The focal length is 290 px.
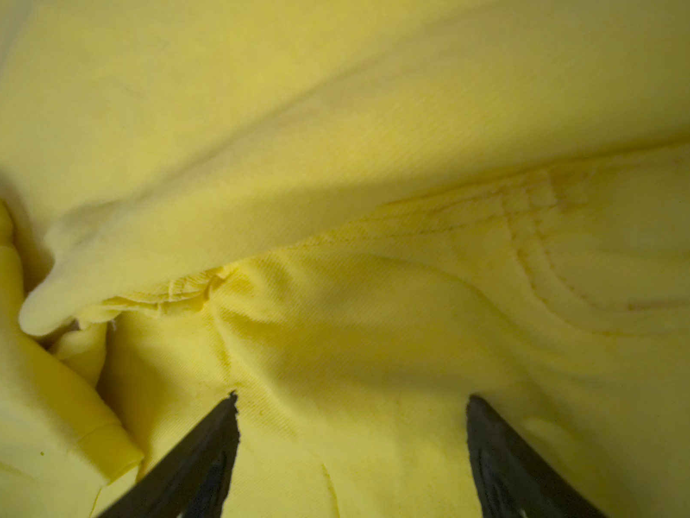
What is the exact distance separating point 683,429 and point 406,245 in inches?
3.31

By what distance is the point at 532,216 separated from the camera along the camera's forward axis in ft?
0.266

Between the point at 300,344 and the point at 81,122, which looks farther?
the point at 81,122

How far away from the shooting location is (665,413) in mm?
76

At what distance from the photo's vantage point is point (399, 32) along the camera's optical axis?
8.3cm

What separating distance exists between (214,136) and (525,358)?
136mm

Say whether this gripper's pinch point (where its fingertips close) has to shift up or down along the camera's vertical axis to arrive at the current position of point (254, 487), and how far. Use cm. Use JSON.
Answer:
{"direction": "down", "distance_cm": 4.6}

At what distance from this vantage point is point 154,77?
129 mm

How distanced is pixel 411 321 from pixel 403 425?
0.105 feet

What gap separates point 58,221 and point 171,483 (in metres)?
0.188

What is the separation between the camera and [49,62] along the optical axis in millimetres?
159

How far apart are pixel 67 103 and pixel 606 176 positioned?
243mm

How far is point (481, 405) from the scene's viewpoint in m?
0.087

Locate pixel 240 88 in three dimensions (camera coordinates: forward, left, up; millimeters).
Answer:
(110, 40, 61)

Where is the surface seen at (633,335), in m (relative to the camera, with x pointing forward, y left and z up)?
(0.076, -0.077, -0.019)

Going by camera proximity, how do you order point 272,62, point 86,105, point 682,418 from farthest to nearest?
point 86,105 → point 272,62 → point 682,418

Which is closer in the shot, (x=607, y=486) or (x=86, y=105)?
(x=607, y=486)

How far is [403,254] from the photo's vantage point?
0.319 feet

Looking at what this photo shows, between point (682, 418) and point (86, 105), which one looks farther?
point (86, 105)

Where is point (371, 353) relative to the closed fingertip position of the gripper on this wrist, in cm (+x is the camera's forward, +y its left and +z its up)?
(0.6, -0.8, 1.7)

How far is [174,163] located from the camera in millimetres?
132

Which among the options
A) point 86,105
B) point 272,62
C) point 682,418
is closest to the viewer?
point 682,418

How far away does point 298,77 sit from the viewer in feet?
0.326

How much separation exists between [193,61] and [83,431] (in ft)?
0.545

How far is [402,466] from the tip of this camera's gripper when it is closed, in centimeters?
2.8

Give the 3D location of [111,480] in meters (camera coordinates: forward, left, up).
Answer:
(0.143, 0.110, -0.098)

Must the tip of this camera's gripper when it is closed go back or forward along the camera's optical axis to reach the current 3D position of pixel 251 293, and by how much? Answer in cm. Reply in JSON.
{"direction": "forward", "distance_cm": 1.9}
